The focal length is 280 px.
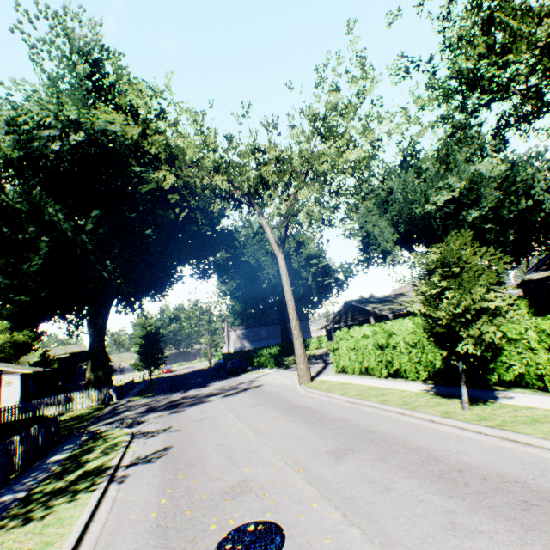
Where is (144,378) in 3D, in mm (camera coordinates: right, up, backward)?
(-26083, -20746, -55094)

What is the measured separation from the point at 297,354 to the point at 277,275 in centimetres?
3319

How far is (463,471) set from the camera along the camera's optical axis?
207 inches

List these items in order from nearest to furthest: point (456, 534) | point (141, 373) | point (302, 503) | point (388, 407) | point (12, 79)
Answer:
point (456, 534) → point (302, 503) → point (388, 407) → point (12, 79) → point (141, 373)

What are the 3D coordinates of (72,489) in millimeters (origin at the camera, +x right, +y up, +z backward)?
(-5474, -5799, -7438)

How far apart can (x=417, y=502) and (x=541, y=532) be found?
5.14 feet

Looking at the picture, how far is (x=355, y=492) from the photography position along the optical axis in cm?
519

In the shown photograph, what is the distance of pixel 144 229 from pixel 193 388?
16274mm

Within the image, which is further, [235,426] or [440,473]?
[235,426]

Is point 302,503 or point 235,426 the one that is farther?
point 235,426

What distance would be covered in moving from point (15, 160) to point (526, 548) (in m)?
28.1

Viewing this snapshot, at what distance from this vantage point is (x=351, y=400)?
38.2 ft

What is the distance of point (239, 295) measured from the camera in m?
61.2

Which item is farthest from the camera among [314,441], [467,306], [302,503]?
[314,441]

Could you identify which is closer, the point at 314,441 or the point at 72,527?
the point at 72,527

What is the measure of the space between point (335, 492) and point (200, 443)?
608 cm

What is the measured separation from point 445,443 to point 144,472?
8191 millimetres

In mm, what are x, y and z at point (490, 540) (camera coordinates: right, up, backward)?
(2833, -3500, -3619)

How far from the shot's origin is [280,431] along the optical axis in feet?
30.8

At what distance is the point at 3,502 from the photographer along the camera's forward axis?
7418mm

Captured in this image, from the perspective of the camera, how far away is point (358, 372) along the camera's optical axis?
56.3ft

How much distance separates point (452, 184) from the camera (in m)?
27.9

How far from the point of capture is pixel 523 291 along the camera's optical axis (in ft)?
149
